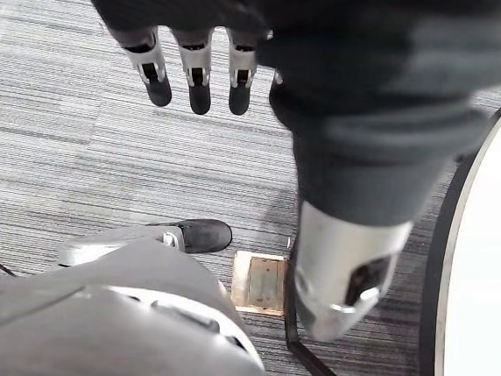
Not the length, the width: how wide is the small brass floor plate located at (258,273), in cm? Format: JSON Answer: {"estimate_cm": 10.4}
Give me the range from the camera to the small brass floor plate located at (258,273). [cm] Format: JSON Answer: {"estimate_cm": 53.1}
